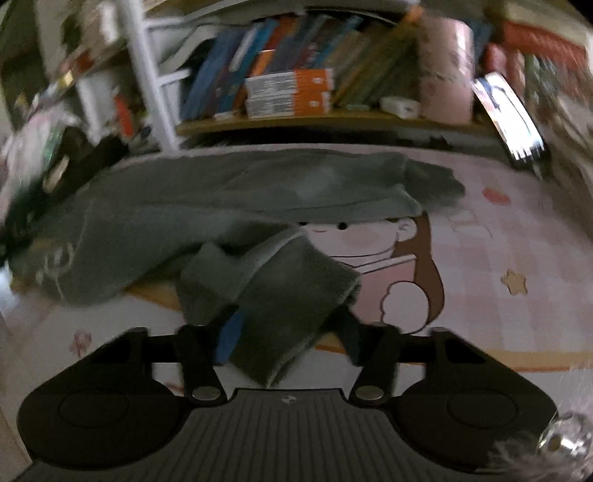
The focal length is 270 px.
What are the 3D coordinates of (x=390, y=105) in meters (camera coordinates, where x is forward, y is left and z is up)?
(0.367, -0.161, 0.218)

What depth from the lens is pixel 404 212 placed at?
0.232m

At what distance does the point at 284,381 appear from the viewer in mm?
129

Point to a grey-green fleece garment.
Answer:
[222,200]

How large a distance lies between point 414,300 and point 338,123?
1.108ft

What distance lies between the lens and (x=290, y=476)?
0.110 feet

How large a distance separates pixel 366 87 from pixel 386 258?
13.71 inches

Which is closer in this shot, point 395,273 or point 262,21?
point 395,273

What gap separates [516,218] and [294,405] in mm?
287

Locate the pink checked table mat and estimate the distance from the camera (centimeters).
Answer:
[500,237], 19.4 centimeters

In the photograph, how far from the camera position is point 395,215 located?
0.768 ft

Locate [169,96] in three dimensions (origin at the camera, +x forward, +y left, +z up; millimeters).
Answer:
(510, 261, 334)

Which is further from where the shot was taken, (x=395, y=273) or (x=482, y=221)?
(x=482, y=221)

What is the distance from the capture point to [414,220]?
0.232 metres

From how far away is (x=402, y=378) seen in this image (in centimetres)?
12.7

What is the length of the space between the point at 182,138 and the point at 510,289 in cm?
62.2

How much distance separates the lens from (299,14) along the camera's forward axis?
330mm

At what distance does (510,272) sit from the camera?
0.535 feet
